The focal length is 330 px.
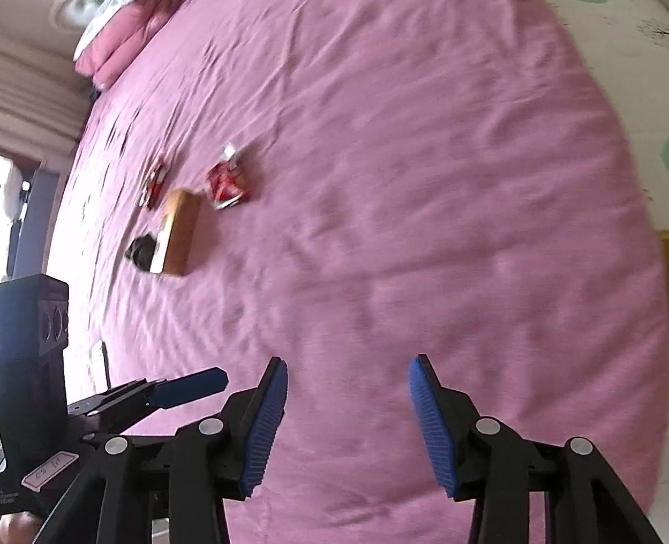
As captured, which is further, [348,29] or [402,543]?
[348,29]

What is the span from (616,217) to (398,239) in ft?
0.625

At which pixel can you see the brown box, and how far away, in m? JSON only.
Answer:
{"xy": [178, 232], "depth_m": 0.422}

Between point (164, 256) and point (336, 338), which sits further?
point (164, 256)

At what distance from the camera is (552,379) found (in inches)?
7.49

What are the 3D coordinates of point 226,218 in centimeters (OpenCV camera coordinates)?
(-13.8, -6.9, 40.1)

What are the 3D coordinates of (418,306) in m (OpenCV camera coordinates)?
(0.066, 0.027, 0.254)

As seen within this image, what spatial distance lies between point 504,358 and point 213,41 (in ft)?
2.680

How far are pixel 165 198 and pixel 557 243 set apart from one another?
56.7 cm

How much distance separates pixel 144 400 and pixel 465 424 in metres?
0.191

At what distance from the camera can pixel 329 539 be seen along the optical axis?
0.781ft

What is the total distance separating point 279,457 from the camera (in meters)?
0.289

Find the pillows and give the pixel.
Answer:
(133,28)

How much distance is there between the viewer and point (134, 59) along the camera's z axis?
1.121 m

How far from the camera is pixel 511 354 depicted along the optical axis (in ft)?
0.690

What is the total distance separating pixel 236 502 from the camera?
0.309 metres

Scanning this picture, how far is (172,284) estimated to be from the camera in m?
0.443

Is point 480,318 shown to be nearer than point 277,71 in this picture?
Yes

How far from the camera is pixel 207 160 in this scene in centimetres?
46.0
